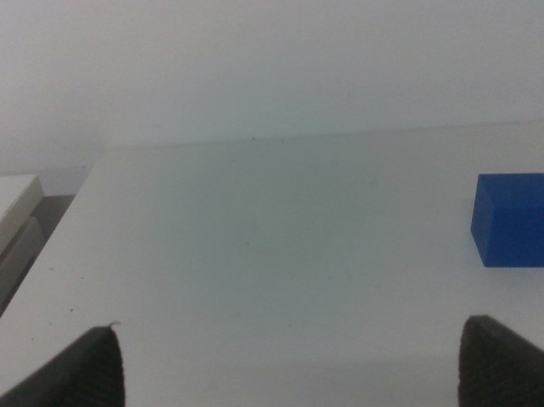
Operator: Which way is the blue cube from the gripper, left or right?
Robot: right
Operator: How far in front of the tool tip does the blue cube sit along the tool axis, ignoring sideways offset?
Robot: approximately 26 cm
